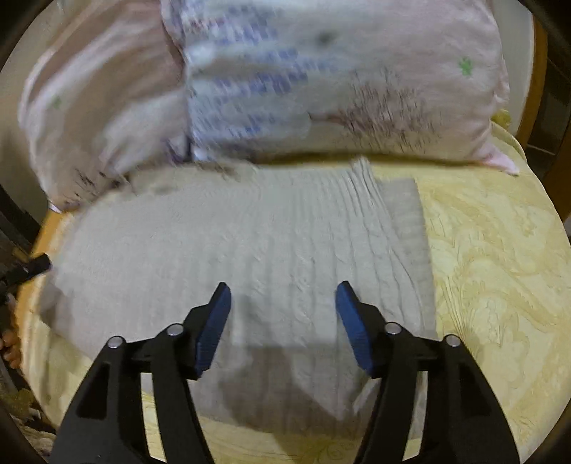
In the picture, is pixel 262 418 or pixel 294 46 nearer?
pixel 262 418

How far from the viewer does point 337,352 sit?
109mm

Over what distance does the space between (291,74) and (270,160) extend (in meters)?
0.097

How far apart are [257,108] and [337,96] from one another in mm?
73

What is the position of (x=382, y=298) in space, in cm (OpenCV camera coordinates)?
(6.1, 4.1, 12.1)

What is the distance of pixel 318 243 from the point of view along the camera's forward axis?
0.503ft

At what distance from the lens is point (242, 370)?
110 mm

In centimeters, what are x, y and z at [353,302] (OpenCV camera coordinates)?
(3.2, 3.2, 9.4)

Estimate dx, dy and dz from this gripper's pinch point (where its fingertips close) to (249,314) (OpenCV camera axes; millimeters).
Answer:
(-22, 15, 1)

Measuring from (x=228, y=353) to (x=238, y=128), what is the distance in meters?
0.193

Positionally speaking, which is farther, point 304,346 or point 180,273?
point 180,273

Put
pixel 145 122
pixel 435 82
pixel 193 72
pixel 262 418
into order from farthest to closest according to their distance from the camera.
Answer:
pixel 145 122 > pixel 193 72 > pixel 435 82 > pixel 262 418

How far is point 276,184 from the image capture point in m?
0.201

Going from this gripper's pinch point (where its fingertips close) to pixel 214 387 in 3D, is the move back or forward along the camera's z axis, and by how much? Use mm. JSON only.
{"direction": "back", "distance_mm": 24}

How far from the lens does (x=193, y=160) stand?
244mm

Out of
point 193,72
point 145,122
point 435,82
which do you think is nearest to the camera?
point 435,82

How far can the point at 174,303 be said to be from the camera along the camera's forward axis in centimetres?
13.8

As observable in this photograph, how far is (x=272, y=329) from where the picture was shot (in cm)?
12.2

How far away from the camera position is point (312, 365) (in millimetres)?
107

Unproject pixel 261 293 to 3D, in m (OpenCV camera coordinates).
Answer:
(-0.014, 0.039, 0.137)

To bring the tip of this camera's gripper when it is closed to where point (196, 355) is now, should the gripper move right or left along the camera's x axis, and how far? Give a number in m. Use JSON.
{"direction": "left", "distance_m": 0.032}

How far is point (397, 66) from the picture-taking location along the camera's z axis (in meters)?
0.126

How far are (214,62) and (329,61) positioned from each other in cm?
10.5

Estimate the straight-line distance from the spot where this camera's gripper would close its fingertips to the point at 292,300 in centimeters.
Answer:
0.7

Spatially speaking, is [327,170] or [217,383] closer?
[217,383]

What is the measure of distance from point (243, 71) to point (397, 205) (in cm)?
17.6

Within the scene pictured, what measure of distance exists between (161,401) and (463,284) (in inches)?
7.73
